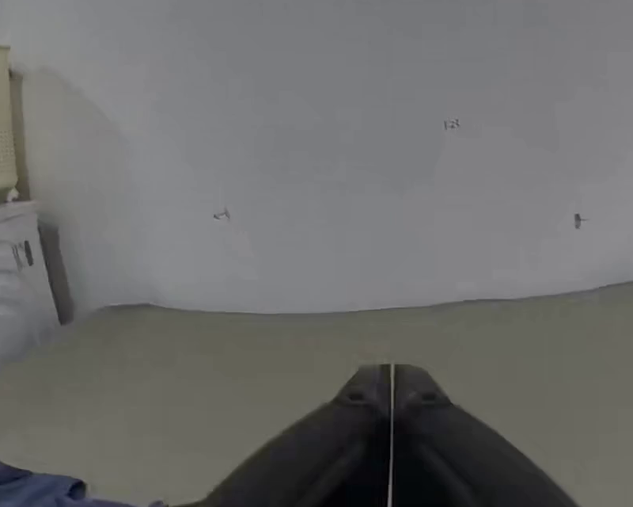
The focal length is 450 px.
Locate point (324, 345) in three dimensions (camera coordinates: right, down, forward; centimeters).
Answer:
(1.5, 20.8, 100.8)

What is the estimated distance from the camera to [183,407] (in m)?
0.796

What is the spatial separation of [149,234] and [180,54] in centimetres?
53.3

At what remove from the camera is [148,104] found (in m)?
1.213

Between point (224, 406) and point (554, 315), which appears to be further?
point (554, 315)

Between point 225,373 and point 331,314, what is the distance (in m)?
0.362

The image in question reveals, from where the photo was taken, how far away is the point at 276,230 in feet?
4.034

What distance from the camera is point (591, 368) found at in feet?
2.347

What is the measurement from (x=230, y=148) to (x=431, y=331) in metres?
0.707

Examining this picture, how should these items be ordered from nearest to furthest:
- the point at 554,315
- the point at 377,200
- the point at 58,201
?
the point at 554,315 → the point at 377,200 → the point at 58,201

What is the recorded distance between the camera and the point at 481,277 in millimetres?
1155

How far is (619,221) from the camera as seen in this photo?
1.052 m

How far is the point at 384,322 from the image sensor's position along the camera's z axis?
1090mm

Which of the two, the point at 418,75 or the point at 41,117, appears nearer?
the point at 418,75

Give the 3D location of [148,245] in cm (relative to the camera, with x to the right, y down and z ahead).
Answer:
(-51.3, -1.3, 132.6)

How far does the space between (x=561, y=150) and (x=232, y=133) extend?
89.1 centimetres

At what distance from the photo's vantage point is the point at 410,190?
113.4cm

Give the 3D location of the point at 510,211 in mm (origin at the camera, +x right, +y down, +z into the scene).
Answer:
(508, -103, 1100)

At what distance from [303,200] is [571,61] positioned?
81.6cm

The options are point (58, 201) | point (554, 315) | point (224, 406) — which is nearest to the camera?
point (224, 406)

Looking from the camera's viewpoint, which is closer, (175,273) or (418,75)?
(418,75)

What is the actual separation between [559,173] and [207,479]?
1063mm

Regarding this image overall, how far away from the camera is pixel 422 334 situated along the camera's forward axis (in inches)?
39.21
